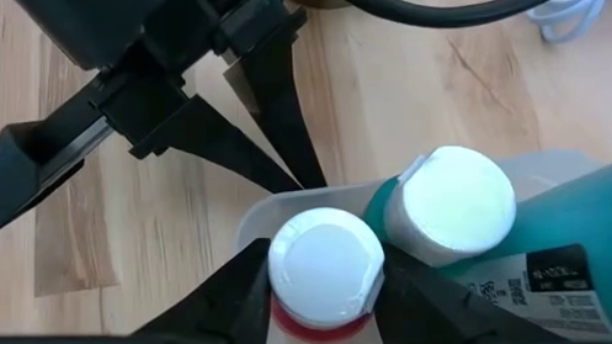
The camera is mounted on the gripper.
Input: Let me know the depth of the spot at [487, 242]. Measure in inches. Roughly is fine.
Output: 4
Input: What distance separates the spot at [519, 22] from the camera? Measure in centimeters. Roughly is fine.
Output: 23
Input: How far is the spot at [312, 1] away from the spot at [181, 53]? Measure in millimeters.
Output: 125
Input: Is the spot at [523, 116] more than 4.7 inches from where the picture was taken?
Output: yes
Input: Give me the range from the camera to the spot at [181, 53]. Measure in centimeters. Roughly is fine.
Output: 13
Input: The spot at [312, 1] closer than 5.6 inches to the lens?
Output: no
